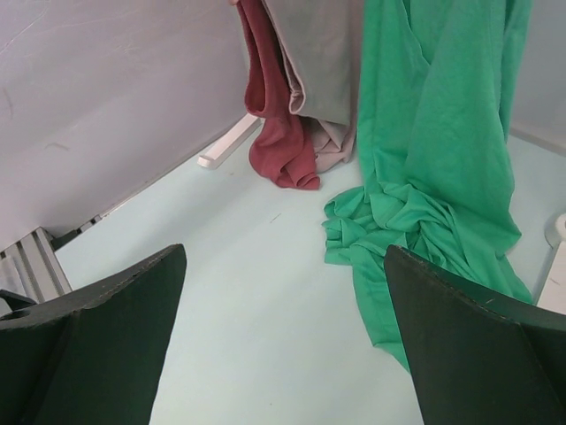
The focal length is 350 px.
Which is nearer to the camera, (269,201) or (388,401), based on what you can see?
(388,401)

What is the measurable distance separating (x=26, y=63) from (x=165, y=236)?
324mm

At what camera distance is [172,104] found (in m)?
0.682

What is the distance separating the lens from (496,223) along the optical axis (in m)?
0.431

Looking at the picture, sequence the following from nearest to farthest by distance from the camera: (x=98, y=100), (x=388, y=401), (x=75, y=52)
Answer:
1. (x=388, y=401)
2. (x=75, y=52)
3. (x=98, y=100)

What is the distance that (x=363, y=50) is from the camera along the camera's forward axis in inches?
20.31

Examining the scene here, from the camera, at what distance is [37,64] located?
51.0cm

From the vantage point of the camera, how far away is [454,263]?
434 mm

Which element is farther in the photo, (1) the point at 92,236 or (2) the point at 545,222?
(1) the point at 92,236

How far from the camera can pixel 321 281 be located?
19.03 inches

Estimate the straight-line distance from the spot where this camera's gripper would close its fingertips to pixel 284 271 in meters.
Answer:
0.358

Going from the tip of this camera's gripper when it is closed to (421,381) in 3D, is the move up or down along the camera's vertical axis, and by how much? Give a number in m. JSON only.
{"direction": "down", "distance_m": 0.037}

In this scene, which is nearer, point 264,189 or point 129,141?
point 264,189

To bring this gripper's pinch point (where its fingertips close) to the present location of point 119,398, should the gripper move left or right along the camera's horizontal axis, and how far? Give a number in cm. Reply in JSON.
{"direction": "left", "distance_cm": 4.5}

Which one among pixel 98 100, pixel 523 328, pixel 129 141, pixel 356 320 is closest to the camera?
pixel 523 328

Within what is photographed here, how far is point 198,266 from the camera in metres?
0.532

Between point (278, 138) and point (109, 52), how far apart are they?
31.2 centimetres

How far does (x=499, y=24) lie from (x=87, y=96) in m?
0.591

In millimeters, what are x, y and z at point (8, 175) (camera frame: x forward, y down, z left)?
(563, -64, 459)

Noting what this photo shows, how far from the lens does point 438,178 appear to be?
430 mm

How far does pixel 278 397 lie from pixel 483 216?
0.336 metres

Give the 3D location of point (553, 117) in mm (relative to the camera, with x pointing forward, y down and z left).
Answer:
(546, -155, -425)

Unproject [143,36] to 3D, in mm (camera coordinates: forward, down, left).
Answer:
(585, -304, 245)

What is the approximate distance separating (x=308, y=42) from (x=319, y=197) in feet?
0.791

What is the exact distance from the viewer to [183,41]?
2.075 ft

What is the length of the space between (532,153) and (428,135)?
29.6 cm

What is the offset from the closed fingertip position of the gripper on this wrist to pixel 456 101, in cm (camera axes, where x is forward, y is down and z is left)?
(18.3, -12.7, -16.6)
